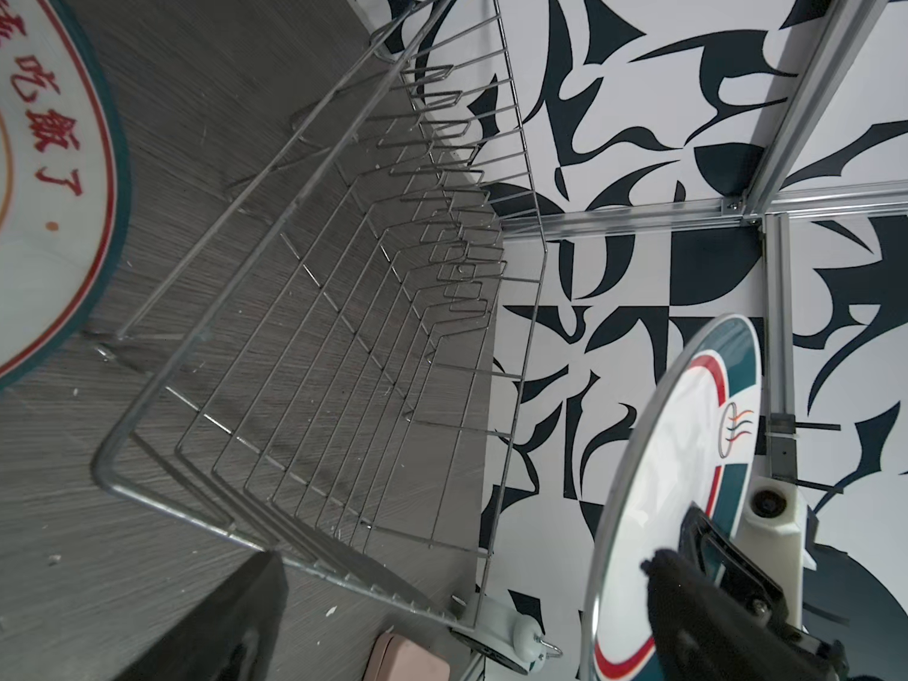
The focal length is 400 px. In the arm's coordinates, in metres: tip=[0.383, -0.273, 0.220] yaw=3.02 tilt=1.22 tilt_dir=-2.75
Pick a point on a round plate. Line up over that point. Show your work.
Round plate: at (688, 457)
Going straight down, the gripper lands at: (11, 476)
Error right in the picture: about 0.151 m
Error up in the picture: about -0.003 m
Picture right, in the arm's axes = (cos(yaw), sin(yaw)) = (cos(3.02), sin(3.02)) = (-0.993, 0.121)
Picture up, in the arm's axes = (-sin(yaw), cos(yaw)) = (-0.121, -0.993)
Move = error right * picture right + error up * picture up = 0.151 * (-0.993, 0.121) + (-0.003) * (-0.121, -0.993) = (-0.150, 0.021) m
Goal = tip + move = (0.383, -0.273) + (-0.150, 0.021) = (0.233, -0.252) m
Distance to move = sqrt((-0.150)^2 + 0.021^2) = 0.151 m
Already lined up (within 0.02 m)? 0.151 >= 0.02, so no
